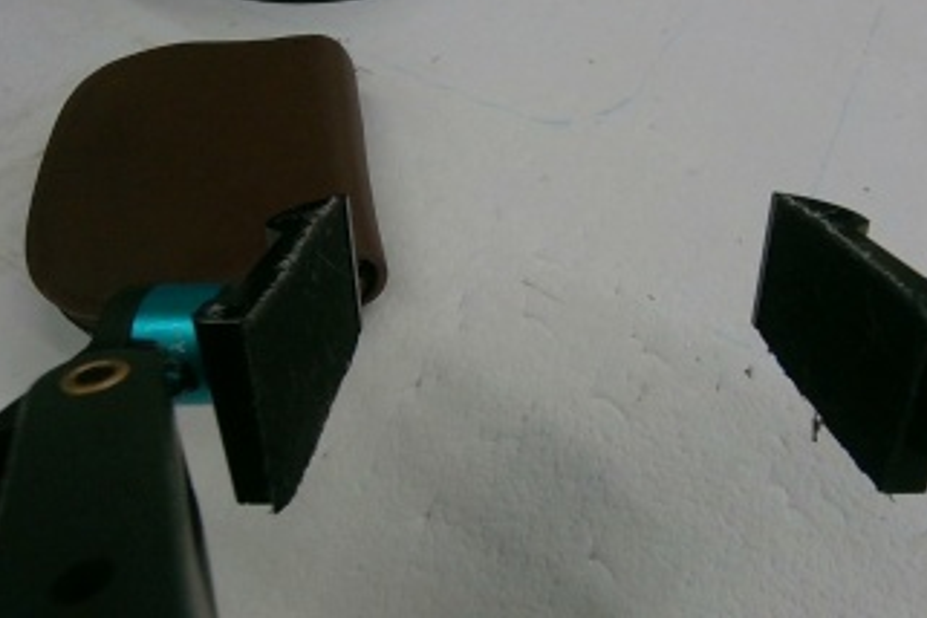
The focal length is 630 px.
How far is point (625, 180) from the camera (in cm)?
20.7
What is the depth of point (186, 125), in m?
0.177
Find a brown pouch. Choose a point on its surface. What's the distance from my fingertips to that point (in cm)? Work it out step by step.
Where the fingertips would meet: at (557, 307), depth ≈ 11.2 cm
Brown pouch: at (209, 134), depth ≈ 17.5 cm
Forward = object depth − fingertip depth = 17.5 − 11.2 = 6.3 cm
Right of the fingertips ≈ -9.2 cm
Down from the fingertips ≈ -4.5 cm
Total distance = √(forward² + right² + down²) = √(6.3² + (-9.2)² + (-4.5)²) = 12.0 cm
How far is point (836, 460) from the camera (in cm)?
15.1
